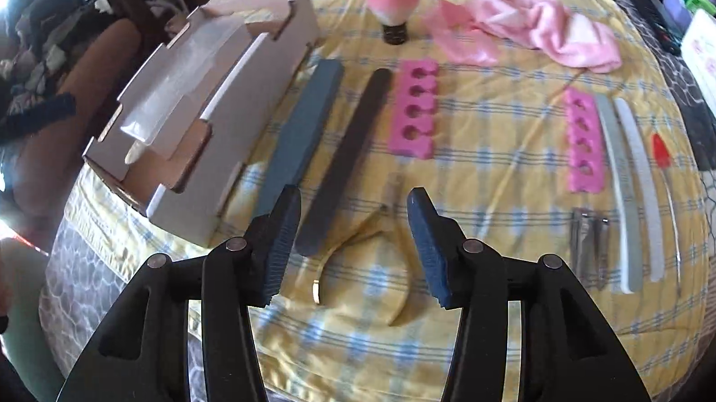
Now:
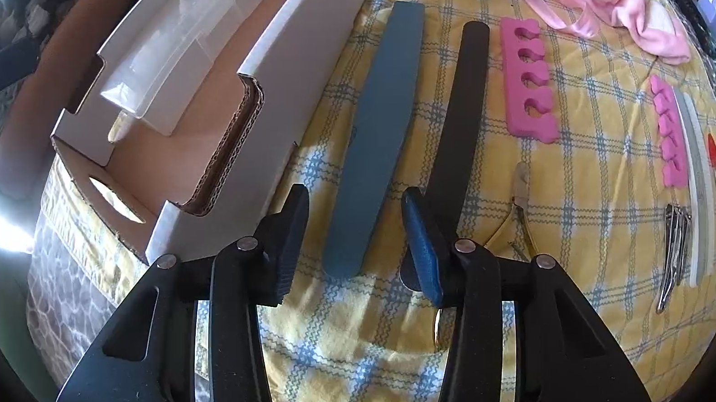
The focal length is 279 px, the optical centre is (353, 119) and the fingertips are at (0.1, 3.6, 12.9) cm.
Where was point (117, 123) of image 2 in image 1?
[132, 150]
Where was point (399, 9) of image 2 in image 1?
[321, 66]
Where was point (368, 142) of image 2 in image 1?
[282, 160]
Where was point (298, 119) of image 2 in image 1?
[242, 147]
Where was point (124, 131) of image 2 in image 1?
[137, 156]
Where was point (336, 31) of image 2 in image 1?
[273, 86]
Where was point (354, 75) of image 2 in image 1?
[285, 116]
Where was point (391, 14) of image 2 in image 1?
[315, 71]
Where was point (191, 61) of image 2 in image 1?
[183, 106]
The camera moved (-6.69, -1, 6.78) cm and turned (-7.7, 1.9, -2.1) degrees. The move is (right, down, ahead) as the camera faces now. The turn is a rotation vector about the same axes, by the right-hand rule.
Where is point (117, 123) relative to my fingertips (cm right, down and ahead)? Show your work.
Same point in image 1: (132, 150)
Lens distortion: too large to triangulate
Depth ~ 18.0 cm
Right of the camera ~ -20.7 cm
Down from the camera ~ 0.4 cm
From the fingertips = (right, down, depth) - fingertips = (-20.7, 0.4, 18.0) - (0.1, 3.6, 12.9) = (-20.8, -3.2, 5.1) cm
Between the fingers? no
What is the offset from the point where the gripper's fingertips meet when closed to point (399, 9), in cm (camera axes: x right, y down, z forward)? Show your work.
Same point in image 1: (321, 66)
Lens distortion: small
With the camera's turn undone = (321, 66) rotated by (7.7, -1.9, 2.1) degrees = (313, 24)
Parallax in x = 313 - 399 = -86 px
Pixels from centre = 313 - 353 = -40 px
Depth = (focal length * move right - pixels from centre * move ahead) / parallax = (279 * (-6.69) - (-40) * 6.78) / (-86) = (-1866.51 - (-271.2)) / (-86) = -1595.31 / (-86) = 18.6 cm
Right of the camera ~ 3.2 cm
Down from the camera ~ -7.8 cm
From the fingertips = (right, down, depth) - fingertips = (3.2, -7.8, 18.6) - (0.1, 3.6, 12.9) = (3.1, -11.4, 5.7) cm
Between the fingers? no
